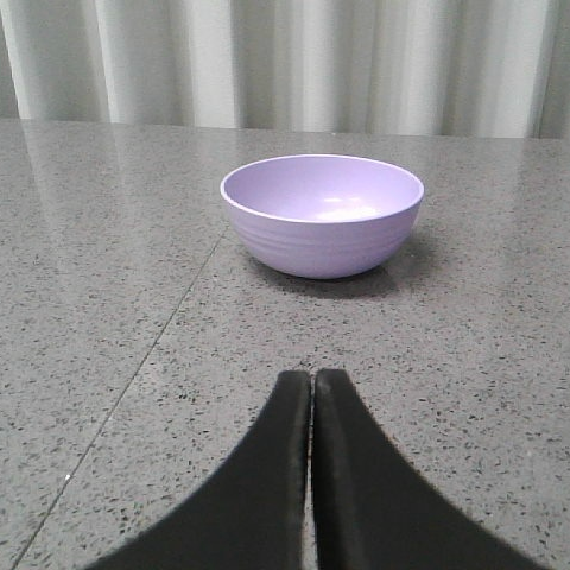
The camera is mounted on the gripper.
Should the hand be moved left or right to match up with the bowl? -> right
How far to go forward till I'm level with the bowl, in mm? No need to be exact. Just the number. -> 328
